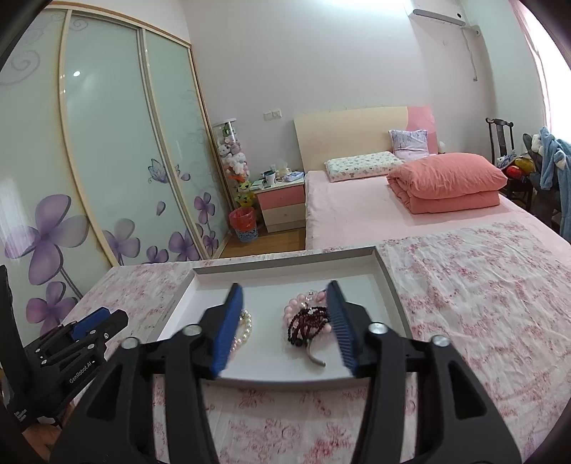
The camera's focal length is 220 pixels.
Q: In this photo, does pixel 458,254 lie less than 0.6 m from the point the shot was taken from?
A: yes
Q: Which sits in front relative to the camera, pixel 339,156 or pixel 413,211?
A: Pixel 413,211 is closer.
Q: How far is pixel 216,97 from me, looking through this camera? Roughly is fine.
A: Approximately 1.9 m.
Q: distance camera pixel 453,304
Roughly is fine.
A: Estimated at 0.2 m.
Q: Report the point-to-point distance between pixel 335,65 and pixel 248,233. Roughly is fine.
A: ~1.9 m
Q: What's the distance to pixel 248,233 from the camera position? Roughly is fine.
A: 2.1 m or so.
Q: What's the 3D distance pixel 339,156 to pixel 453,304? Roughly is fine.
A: Approximately 2.0 m.
